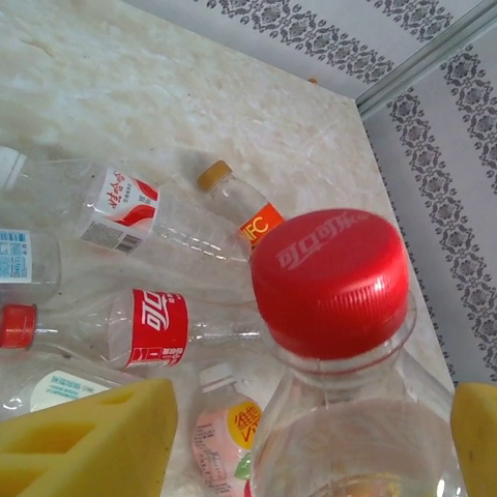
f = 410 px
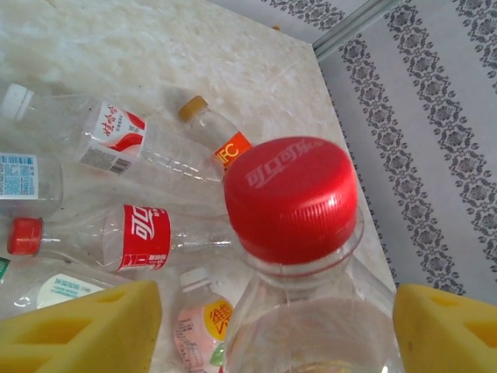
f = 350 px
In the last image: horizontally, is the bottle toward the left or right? left
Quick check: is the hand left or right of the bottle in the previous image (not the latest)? right
